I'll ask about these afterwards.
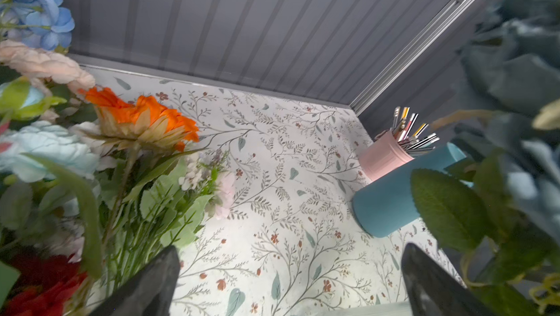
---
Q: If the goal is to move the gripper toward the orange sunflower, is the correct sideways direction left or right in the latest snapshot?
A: left
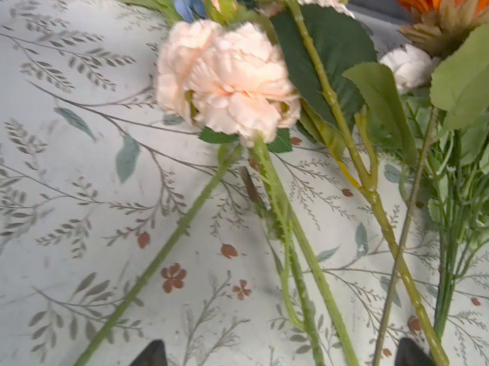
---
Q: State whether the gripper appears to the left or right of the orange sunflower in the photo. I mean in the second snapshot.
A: left
